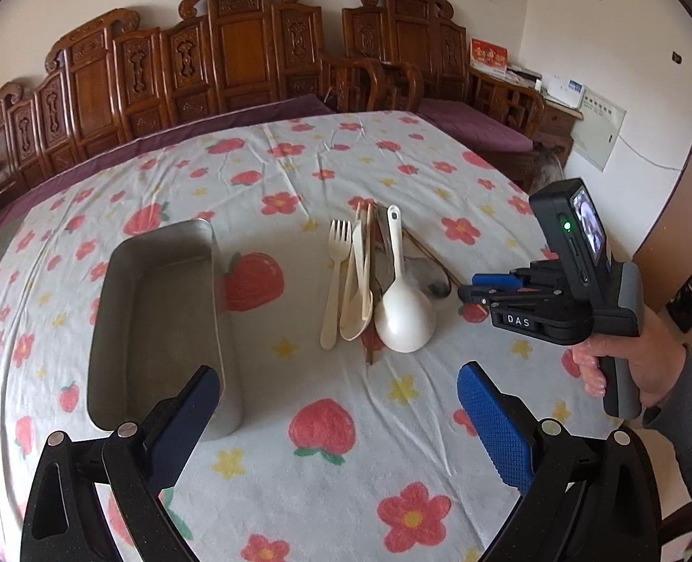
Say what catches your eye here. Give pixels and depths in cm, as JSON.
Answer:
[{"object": "empty rectangular metal tray", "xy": [157, 312], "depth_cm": 25.9}]

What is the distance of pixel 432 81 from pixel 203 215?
1.42 meters

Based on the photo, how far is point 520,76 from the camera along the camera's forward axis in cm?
120.8

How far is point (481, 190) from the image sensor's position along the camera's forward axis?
445 millimetres

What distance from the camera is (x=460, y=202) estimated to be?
41.3 centimetres

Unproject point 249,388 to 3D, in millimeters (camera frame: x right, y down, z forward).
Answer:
(-78, 87, 221)

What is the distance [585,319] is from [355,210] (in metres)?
0.30

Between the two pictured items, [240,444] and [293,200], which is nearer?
[240,444]

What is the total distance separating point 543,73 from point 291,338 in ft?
6.78

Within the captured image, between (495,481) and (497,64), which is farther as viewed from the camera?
(497,64)

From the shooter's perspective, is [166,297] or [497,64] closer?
[166,297]

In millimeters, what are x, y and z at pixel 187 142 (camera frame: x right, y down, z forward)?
(-359, -319, 550)

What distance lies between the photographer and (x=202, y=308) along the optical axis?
267 millimetres

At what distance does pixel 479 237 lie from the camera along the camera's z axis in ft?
1.18

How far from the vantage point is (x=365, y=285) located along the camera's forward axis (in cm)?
27.8

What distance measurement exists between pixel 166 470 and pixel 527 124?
5.036ft

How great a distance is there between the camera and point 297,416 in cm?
20.9

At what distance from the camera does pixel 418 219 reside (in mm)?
375
